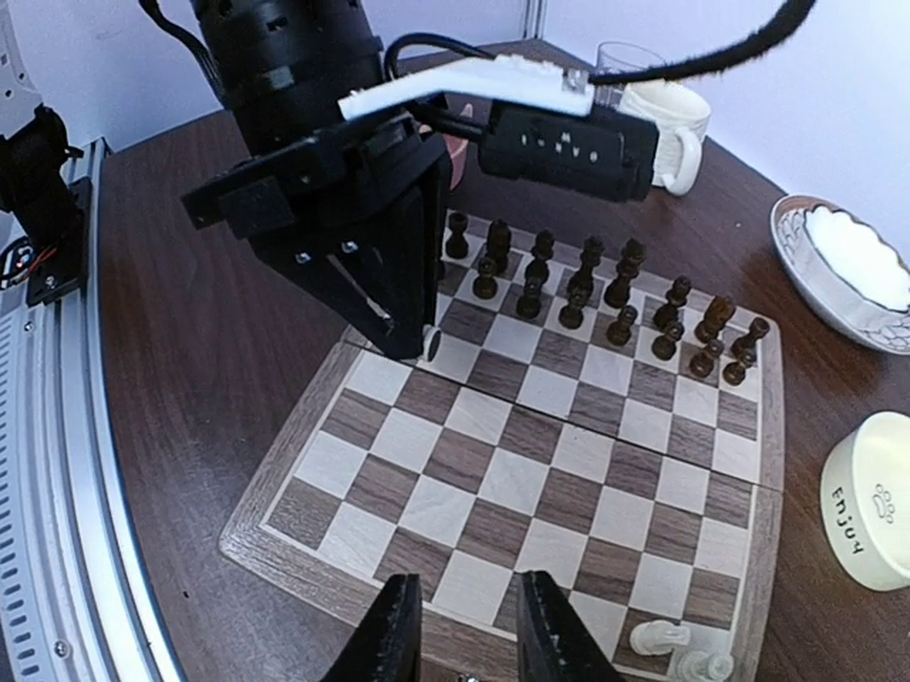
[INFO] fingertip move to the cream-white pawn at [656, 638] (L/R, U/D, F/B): Right: 8.3 centimeters, down: 10.1 centimeters, forward: 4.1 centimeters
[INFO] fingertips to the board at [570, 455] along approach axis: 14.2 centimeters
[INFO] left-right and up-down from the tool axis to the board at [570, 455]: Right: 5.7 centimeters, down: 7.2 centimeters
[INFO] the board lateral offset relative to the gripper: Right: 5.7 centimeters
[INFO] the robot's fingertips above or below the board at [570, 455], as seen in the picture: Below
